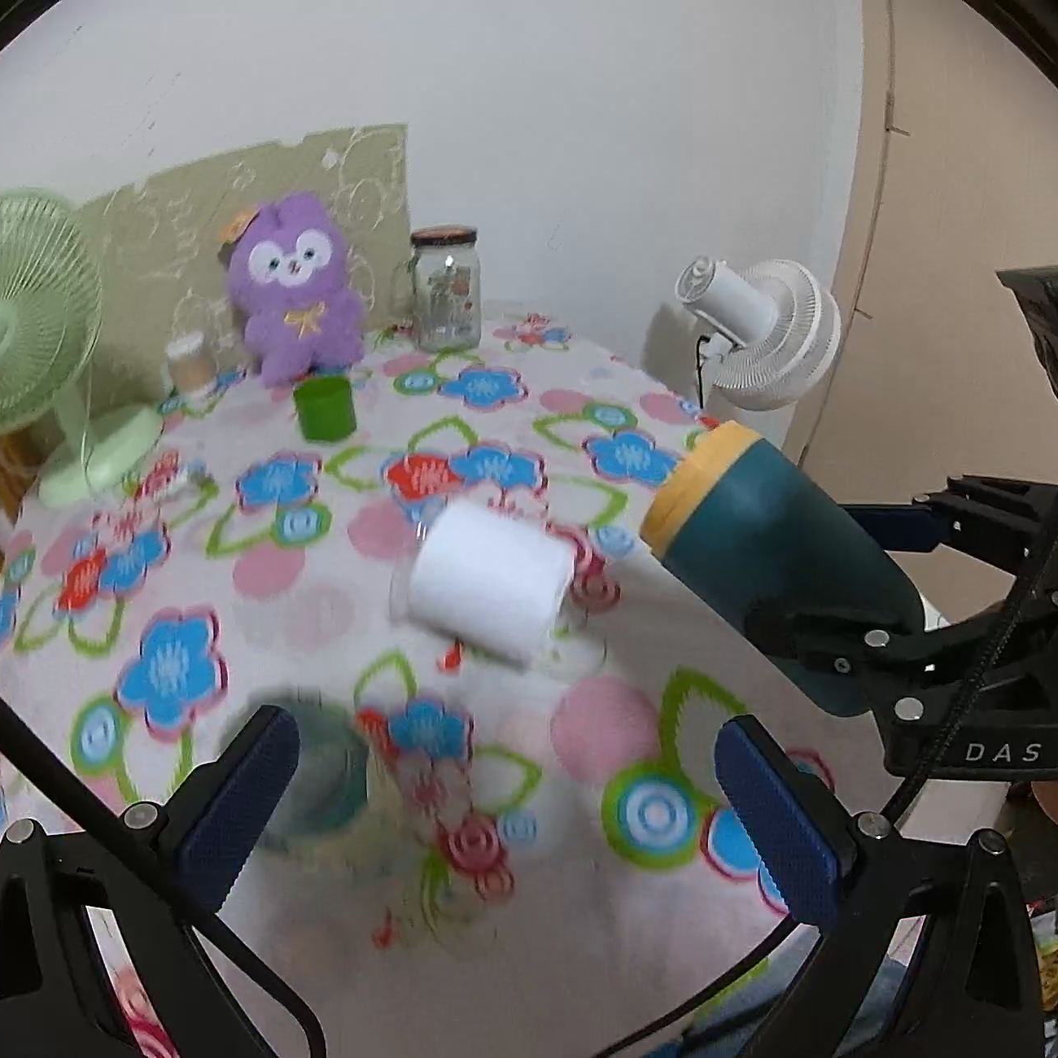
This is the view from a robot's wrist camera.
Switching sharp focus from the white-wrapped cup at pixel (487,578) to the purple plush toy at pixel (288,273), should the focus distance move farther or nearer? farther
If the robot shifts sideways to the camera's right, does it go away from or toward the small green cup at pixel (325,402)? away from
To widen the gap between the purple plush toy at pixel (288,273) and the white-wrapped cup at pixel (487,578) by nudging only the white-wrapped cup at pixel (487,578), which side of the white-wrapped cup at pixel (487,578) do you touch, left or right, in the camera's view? left
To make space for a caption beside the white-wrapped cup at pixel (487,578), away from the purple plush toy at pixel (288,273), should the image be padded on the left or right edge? right
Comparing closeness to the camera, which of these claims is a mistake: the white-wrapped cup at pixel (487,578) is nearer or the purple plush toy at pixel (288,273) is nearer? the purple plush toy is nearer
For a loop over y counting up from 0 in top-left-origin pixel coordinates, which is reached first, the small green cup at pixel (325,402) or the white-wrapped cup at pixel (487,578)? the small green cup
